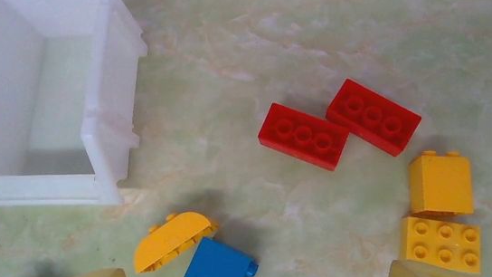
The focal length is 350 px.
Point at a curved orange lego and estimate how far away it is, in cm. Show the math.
Pixel: (170, 239)
Endpoints: (134, 261), (203, 215)
Span in pixels = √((203 − 134)² + (261 − 215)²) = 83 px
True span ≈ 5.9 cm
Distance = focal length × true span / span in pixels = 350 × 5.9 / 83 = 24.9 cm
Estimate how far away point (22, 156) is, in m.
0.315
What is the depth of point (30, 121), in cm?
32.6
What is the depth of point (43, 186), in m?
0.266
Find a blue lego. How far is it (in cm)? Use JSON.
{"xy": [218, 269], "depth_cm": 24.4}
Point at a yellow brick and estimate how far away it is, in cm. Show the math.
Pixel: (441, 187)
Endpoints: (441, 156), (441, 214)
Span in pixels = 214 − 156 = 58 px
True span ≈ 4.0 cm
Distance = focal length × true span / span in pixels = 350 × 4.0 / 58 = 24.1 cm
